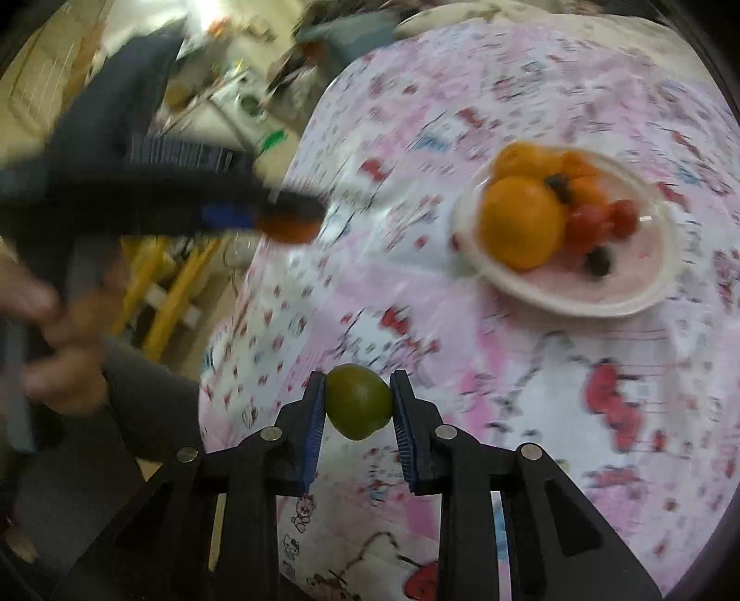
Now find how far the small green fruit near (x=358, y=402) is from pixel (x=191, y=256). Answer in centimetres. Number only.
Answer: 155.7
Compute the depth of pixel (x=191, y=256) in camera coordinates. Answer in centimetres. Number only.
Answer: 133.7
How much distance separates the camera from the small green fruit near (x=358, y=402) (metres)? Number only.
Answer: 0.108
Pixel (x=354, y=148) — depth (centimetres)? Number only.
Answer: 32.3
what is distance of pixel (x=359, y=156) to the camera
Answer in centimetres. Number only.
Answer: 30.7
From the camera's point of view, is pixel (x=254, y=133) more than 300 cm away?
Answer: nope
